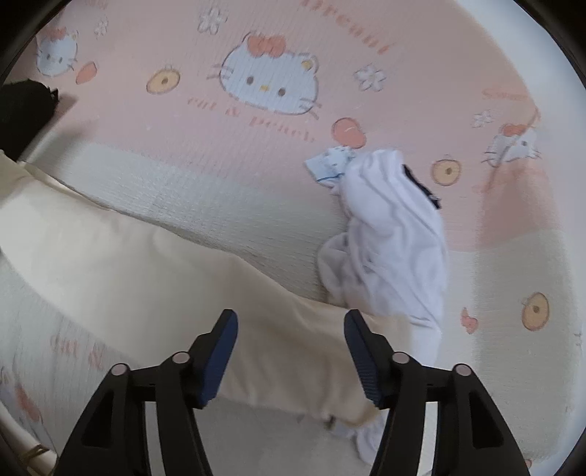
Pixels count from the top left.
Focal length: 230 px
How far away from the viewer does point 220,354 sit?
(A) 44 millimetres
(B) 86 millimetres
B

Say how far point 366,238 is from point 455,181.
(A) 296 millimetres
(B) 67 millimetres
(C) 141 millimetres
A

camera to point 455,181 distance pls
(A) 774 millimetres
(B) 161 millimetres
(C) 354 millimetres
C

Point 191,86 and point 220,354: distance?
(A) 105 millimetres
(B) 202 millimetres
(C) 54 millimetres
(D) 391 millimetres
D

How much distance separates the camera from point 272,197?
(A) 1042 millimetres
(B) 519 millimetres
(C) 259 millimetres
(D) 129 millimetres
C

